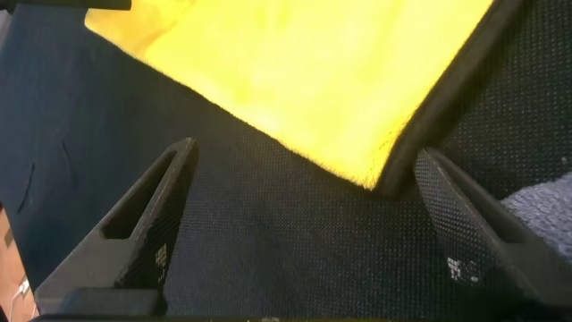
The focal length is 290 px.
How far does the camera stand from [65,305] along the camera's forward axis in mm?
61

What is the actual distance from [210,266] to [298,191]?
0.072 meters

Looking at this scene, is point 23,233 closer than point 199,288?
No

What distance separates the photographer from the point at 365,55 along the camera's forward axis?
0.138 meters

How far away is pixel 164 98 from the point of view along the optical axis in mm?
209

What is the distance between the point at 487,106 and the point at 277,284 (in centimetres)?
12.5

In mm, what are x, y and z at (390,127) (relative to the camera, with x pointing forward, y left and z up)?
(127, -46, 16)

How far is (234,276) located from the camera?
0.531 feet

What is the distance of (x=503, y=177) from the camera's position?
0.111 meters

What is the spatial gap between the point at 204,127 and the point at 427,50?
13.2 cm

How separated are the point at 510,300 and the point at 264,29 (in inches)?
6.44

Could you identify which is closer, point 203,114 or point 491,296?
point 491,296

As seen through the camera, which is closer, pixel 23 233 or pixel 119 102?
pixel 119 102

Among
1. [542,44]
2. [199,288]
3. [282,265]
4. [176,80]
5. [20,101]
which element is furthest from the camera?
[20,101]

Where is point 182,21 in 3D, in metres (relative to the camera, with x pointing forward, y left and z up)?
(0.204, 0.071, 0.101)

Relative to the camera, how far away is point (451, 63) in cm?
12.0

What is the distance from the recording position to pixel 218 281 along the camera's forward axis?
0.167 m

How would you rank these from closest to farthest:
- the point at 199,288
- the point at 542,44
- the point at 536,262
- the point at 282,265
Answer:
the point at 536,262 < the point at 542,44 < the point at 282,265 < the point at 199,288

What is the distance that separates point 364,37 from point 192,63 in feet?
0.376

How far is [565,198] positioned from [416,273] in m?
0.057

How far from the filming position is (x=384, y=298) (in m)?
0.125

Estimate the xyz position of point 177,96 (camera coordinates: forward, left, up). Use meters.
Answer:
(0.204, 0.075, 0.048)

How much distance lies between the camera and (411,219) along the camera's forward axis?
0.124m
